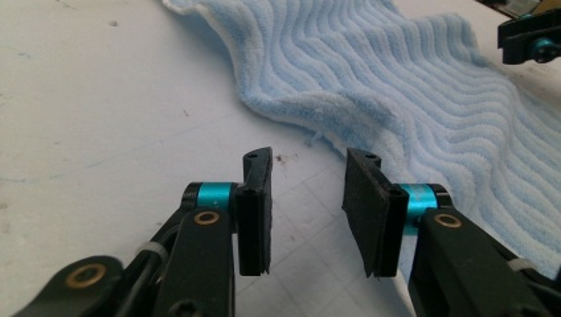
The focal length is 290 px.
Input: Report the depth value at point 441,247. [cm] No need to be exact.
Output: Approximately 6 centimetres
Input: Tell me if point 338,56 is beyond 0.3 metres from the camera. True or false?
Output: False
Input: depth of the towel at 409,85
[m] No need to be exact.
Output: Approximately 0.22 metres
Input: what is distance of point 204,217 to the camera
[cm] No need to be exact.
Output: Approximately 7 centimetres
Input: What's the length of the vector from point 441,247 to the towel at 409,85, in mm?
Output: Approximately 190 millimetres
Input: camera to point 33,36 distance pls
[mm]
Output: Approximately 171 millimetres
